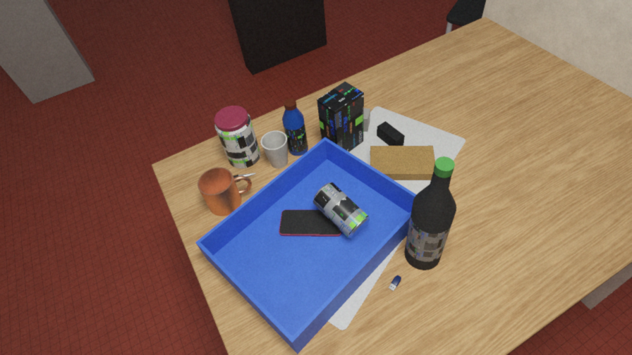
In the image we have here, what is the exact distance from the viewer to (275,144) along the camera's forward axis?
1.038 metres

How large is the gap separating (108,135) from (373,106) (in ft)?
6.638

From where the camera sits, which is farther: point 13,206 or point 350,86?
point 13,206

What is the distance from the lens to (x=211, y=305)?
0.823m

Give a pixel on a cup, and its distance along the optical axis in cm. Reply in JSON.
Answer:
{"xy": [277, 154], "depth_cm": 98.9}

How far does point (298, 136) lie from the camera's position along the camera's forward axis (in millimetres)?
1008

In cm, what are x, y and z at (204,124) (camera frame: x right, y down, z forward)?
(-70.5, -33.8, 250.2)

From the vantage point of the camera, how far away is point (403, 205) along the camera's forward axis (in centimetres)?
91.1

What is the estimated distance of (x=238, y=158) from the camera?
101.6 centimetres

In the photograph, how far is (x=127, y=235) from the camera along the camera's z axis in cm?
202.3

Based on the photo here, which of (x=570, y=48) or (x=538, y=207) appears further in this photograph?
(x=570, y=48)

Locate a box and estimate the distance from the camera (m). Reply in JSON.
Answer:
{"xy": [342, 116], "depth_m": 0.938}

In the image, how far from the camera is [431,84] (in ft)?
3.931

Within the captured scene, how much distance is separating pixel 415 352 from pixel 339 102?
55.3 centimetres

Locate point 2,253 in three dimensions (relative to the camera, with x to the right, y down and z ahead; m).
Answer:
(-1.611, 0.390, 2.026)

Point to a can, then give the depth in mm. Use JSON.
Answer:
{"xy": [341, 210], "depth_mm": 851}

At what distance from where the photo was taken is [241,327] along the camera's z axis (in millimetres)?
789

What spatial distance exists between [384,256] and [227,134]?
465 millimetres

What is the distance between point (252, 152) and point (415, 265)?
0.489 metres

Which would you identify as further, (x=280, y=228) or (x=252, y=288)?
(x=280, y=228)
